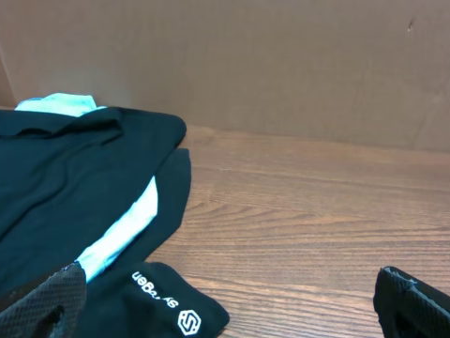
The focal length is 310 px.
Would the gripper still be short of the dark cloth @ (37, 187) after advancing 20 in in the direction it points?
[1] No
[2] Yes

1

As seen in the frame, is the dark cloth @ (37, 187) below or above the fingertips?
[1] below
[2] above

2

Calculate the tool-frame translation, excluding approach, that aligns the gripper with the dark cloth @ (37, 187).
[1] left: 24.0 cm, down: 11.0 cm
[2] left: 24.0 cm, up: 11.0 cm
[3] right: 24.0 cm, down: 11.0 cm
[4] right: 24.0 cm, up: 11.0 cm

1

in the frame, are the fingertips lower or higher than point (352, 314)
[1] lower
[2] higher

2

